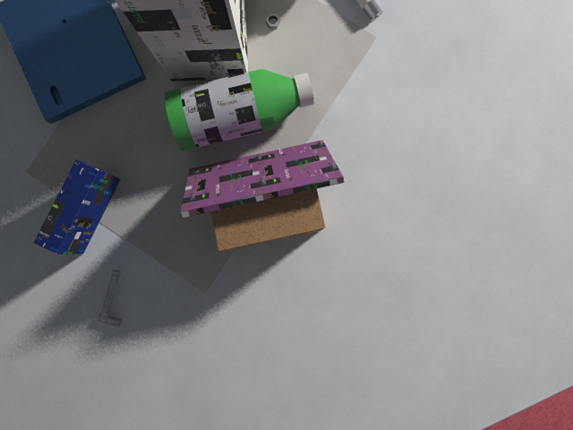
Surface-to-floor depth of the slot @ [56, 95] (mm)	8 millimeters
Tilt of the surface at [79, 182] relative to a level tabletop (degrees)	0 degrees
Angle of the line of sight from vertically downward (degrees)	4 degrees
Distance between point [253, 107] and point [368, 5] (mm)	164 millimeters
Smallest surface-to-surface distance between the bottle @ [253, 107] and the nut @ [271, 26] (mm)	57 millimeters
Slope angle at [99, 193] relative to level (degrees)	90 degrees
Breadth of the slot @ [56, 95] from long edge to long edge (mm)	7 millimeters
